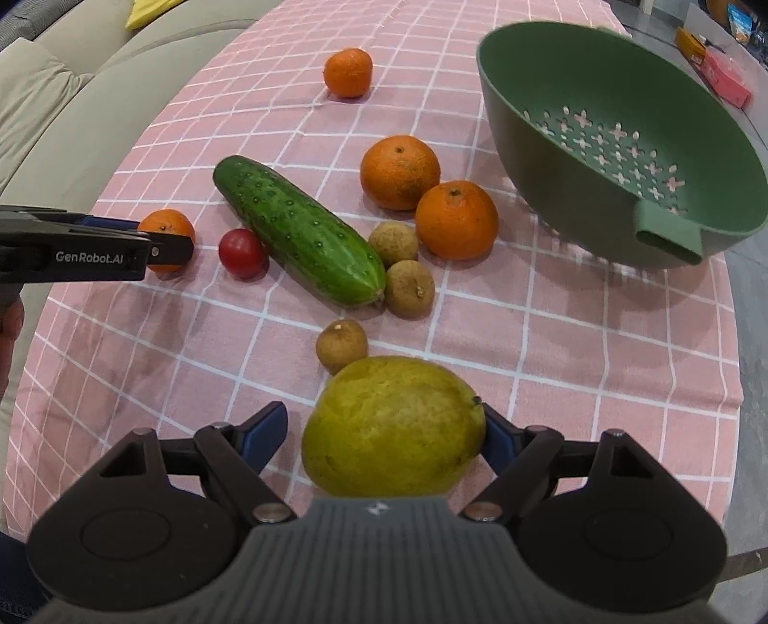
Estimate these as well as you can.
If a sheet slid horizontally across the camera's lens and covered the large yellow-green fruit seen at (394, 427) before the cherry tomato seen at (241, 253), which side did it come in from, right or left?
Options: left | right
right
If the gripper traveled in a straight line from the camera to each object, which trip would be shorter, the large yellow-green fruit seen at (394, 427) or the cherry tomato seen at (241, 253)?
Options: the cherry tomato | the large yellow-green fruit
the large yellow-green fruit
If the green colander seen at (552, 144) is dragged toward the large yellow-green fruit seen at (394, 427), which side of the green colander seen at (552, 144) leads, right or left?
Options: right | left
left
A graduated filter darkens the photo progressively toward its top edge. Which of the large yellow-green fruit seen at (394, 427) or the green colander seen at (552, 144) gets darkened more?
Options: the large yellow-green fruit | the green colander
the green colander
If a grayscale depth render shows close things white and distant things black, which would be blacker, the large yellow-green fruit seen at (394, 427) or the cherry tomato seen at (241, 253)?
Options: the large yellow-green fruit | the cherry tomato
the cherry tomato
If the wrist camera were rolled a half turn about its viewing axis before the shot, which side of the cucumber seen at (298, 235) would the green colander seen at (552, 144) appear on, right or left?
Options: right | left
left
